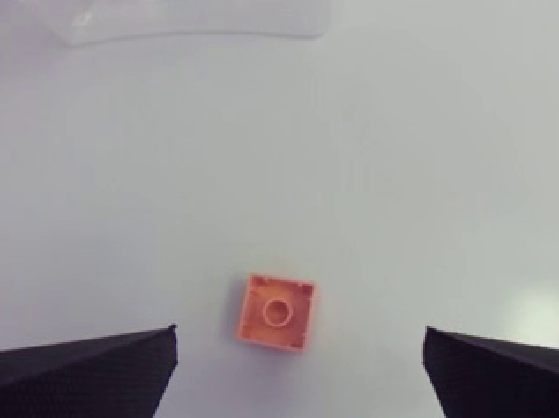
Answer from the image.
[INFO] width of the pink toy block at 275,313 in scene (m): 0.031
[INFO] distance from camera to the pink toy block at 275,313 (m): 0.181
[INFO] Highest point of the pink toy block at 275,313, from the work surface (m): 0.022
